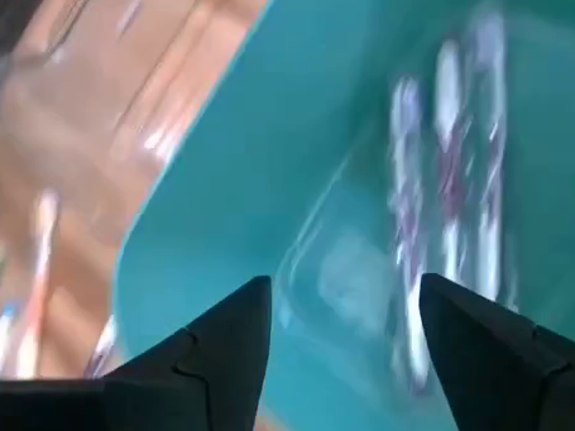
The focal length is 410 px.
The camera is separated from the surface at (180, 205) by 7.4 inches.
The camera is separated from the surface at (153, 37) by 14.1 inches.
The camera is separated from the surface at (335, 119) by 9.1 inches.
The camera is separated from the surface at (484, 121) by 9.1 inches.
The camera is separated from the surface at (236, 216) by 8.4 inches.
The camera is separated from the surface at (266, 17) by 6.6 inches.
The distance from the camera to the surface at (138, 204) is 13.2 inches.
